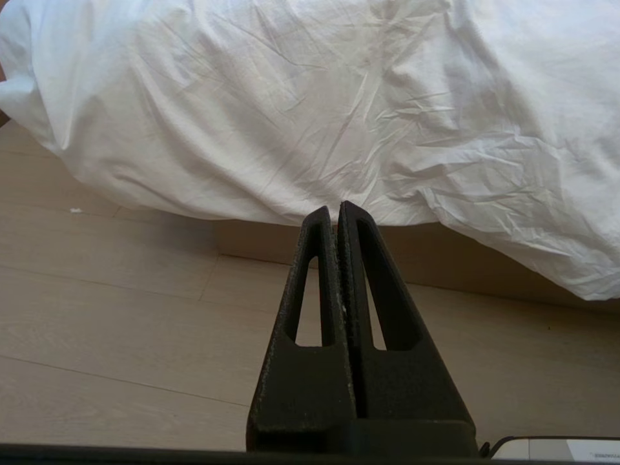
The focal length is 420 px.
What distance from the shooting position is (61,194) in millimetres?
1134

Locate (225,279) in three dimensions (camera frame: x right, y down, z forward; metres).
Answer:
(-0.189, 0.106, 0.942)

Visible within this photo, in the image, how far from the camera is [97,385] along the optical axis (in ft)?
2.516

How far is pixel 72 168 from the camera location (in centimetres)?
64.2

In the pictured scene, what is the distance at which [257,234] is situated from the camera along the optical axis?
0.911m

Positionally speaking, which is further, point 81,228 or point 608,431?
point 81,228

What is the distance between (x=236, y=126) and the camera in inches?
22.42

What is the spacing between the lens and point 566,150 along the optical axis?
1.532 ft

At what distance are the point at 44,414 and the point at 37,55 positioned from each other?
1.947 feet

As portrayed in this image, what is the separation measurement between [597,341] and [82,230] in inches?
46.45

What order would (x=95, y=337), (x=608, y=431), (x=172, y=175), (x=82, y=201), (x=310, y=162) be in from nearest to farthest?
(x=310, y=162), (x=172, y=175), (x=608, y=431), (x=95, y=337), (x=82, y=201)

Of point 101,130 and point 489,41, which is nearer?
point 489,41

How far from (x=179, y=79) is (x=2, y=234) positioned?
797 millimetres

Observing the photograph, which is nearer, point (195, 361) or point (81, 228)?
point (195, 361)

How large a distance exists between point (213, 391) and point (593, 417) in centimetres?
67.7

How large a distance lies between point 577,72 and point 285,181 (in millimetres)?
361

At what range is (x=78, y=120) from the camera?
585 mm

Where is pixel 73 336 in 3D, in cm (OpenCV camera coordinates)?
(-47.8, 21.0, 83.7)

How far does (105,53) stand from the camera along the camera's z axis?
549mm

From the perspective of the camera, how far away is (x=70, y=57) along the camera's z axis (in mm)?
570

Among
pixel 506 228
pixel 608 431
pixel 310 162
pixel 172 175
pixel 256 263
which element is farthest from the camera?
pixel 256 263

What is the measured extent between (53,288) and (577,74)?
3.318 feet

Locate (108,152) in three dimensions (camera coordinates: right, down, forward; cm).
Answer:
(-29.4, -11.7, 61.2)
